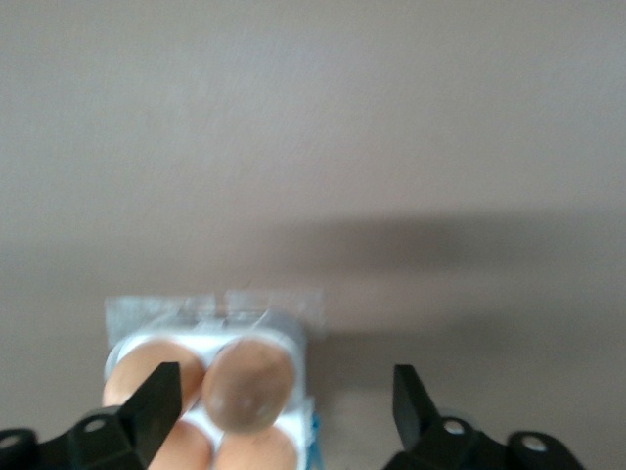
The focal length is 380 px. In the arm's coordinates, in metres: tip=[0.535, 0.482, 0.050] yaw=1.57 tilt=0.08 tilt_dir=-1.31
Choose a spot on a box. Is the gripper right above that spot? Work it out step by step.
Box: at (293, 338)
Going straight down, the gripper lands at: (296, 351)
Error right in the picture ~ -0.003 m
Error up in the picture ~ 0.002 m
Picture right, in the arm's axes = (cos(yaw), sin(yaw)) = (cos(1.57), sin(1.57)) = (0.001, 1.000)
Picture up, in the arm's axes = (-sin(yaw), cos(yaw)) = (-1.000, 0.001)
Move = error right * picture right + error up * picture up = -0.003 * (0.001, 1.000) + 0.002 * (-1.000, 0.001) = (-0.002, -0.003) m
New position = tip + move = (0.535, 0.482) + (-0.002, -0.003) = (0.533, 0.479) m
Distance to move = sqrt((-0.002)**2 + (-0.003)**2) = 0.004 m
Lined up (within 0.02 m)? 0.004 < 0.02, so yes
